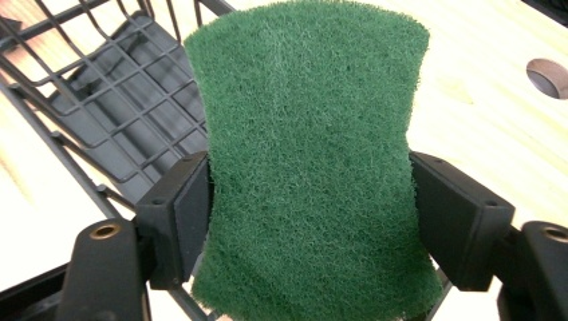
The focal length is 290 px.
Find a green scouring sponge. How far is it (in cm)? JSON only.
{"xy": [306, 64], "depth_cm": 8.0}
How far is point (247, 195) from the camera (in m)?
0.09
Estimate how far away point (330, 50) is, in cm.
8.1
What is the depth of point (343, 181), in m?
0.08
